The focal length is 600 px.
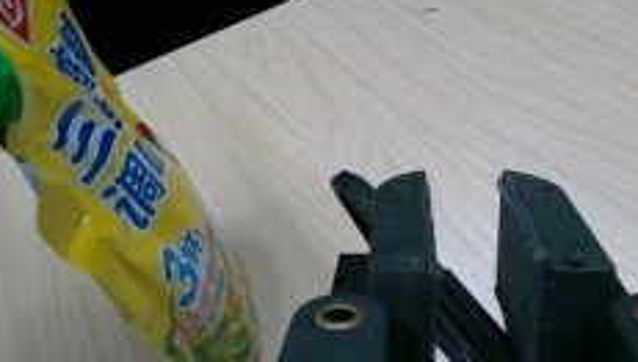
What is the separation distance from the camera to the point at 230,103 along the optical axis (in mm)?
447

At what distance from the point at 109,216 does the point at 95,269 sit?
17 mm

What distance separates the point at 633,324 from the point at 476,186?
27.4 centimetres

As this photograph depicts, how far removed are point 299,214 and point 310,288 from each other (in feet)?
0.176

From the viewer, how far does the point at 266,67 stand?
1.545ft

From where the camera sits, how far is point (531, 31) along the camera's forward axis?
16.81 inches

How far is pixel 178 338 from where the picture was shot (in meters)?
0.216

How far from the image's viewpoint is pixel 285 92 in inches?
17.36

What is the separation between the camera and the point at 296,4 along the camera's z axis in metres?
0.535

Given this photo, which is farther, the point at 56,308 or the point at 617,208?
the point at 56,308

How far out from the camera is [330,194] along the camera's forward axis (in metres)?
0.356

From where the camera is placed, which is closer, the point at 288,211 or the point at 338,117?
the point at 288,211

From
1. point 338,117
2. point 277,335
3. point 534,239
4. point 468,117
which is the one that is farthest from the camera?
point 338,117

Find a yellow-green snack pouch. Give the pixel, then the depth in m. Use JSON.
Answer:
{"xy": [122, 197], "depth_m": 0.197}

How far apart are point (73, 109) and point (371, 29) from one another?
0.330m

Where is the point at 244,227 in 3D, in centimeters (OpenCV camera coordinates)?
(-4.1, 2.7, 35.4)

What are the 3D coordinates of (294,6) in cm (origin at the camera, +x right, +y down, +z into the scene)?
(-2.0, -15.2, 53.3)

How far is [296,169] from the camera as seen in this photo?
1.239 feet
